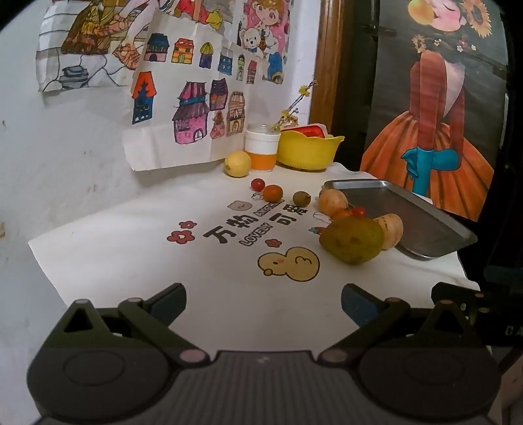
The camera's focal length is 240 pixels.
Would a ruler show the lemon as wider than 0.12 m?
No.
What's farther from the viewpoint: the orange tomato located at (273, 192) or the lemon?
The lemon.
Give the depth of the red cherry tomato located at (257, 185) relative to the camera.
0.425 m.
